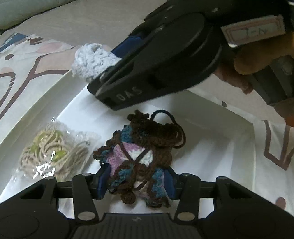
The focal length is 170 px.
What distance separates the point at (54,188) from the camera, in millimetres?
78
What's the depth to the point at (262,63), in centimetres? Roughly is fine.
7
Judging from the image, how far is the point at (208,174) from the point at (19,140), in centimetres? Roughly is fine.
24
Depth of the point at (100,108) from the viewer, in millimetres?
239
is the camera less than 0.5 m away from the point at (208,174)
yes
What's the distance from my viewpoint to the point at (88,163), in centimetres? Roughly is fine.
19
